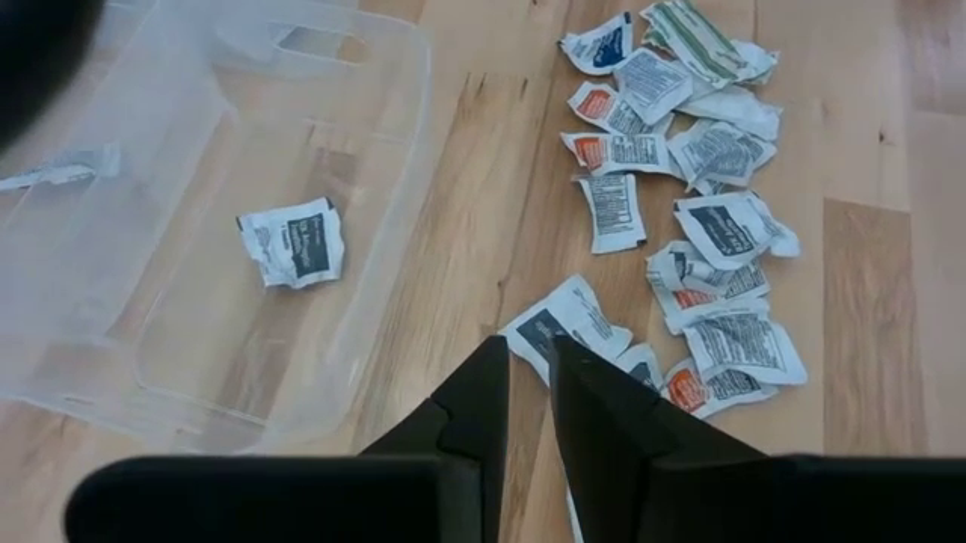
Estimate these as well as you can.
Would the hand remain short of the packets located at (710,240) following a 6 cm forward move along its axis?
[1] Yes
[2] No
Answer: 1
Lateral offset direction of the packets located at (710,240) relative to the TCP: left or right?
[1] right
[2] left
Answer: 1
